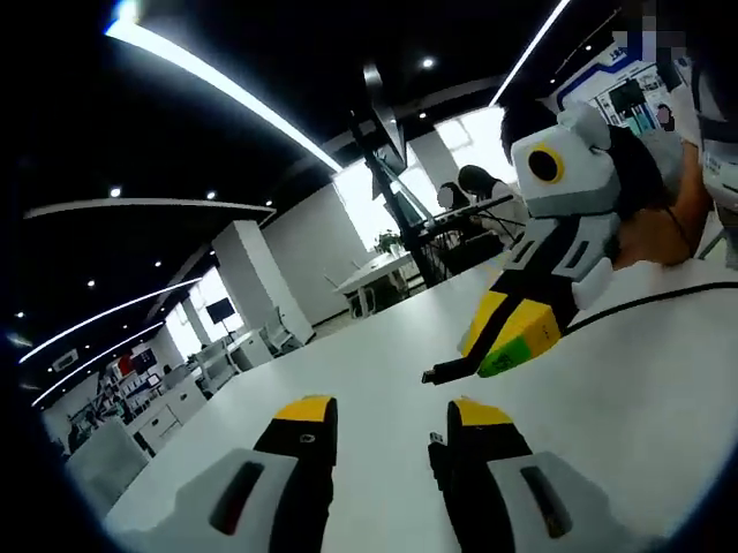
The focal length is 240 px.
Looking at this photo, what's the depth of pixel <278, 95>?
Somewhere near 183.0 centimetres.
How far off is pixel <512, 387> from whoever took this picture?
18.2 centimetres or so.
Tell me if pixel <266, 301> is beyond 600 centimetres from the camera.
No
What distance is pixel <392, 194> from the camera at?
It's 74.6 centimetres away.
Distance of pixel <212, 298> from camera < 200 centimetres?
No
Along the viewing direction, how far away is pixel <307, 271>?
Approximately 502.2 centimetres.
